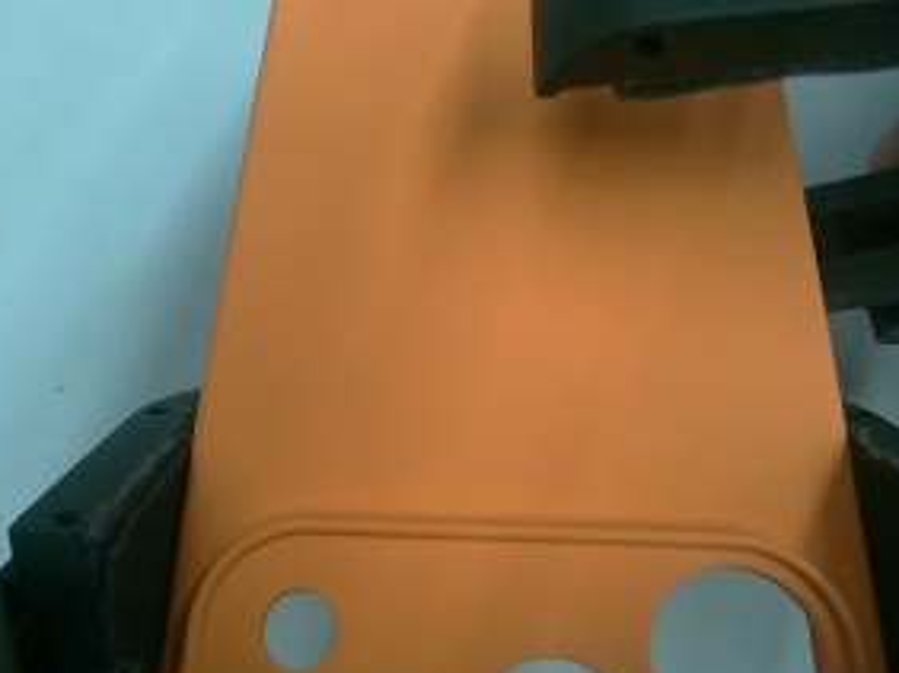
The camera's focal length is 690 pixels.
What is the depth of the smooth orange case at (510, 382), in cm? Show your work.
Real size ≈ 6.8 cm
Endpoints: (205, 382), (833, 382)
Size in the image = 833 - 205 = 628 px
Depth = focal length × real size / size in the image = 690 × 6.8 / 628 = 7.5 cm
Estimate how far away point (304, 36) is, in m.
0.090
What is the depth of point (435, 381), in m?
0.074
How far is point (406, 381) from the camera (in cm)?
7.4
